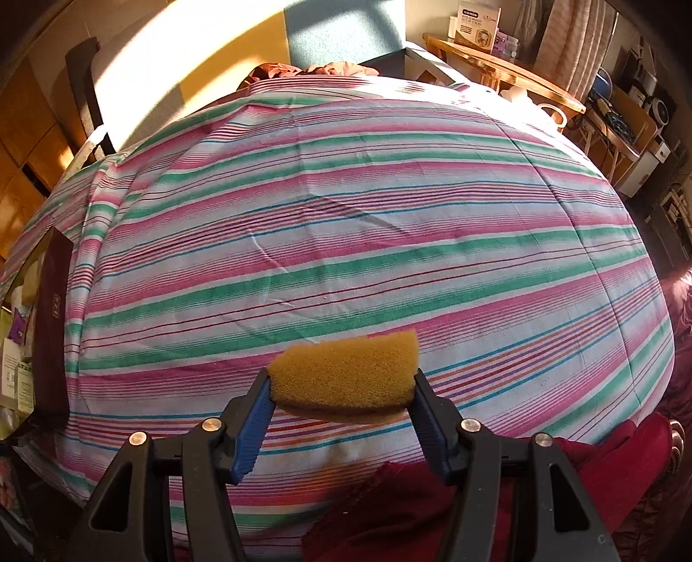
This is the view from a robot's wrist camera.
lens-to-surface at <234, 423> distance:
7 centimetres
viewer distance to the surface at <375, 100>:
33 centimetres
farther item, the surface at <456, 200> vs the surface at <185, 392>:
the surface at <456, 200>
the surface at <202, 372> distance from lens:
18 centimetres
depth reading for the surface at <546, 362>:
17 centimetres
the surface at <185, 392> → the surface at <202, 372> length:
2 centimetres
